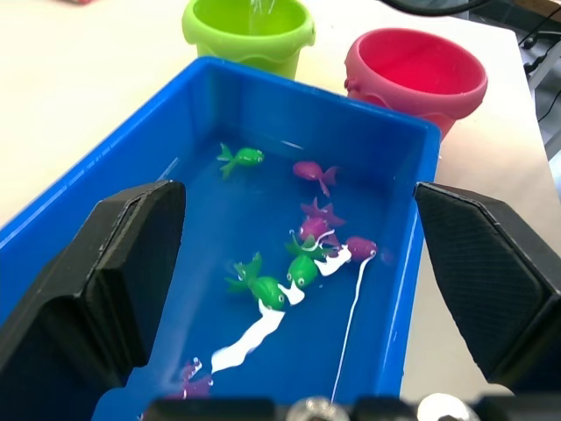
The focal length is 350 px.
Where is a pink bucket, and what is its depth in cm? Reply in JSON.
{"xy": [412, 72], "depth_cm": 33.0}
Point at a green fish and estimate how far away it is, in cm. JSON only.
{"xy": [264, 287], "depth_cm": 20.8}
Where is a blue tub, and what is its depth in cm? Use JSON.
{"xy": [237, 105], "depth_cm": 28.5}
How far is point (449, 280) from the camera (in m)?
0.082
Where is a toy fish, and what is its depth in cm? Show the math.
Position in the image: (302, 271)
Endpoints: (292, 281), (312, 260)
Span in pixels = √((312 - 292)² + (281 - 260)²) = 29 px
True span ≈ 1.8 cm
Depth = focal length · true span / span in pixels = 350 · 1.8 / 29 = 21.7 cm
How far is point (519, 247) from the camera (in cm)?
6.2
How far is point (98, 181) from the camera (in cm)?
19.8
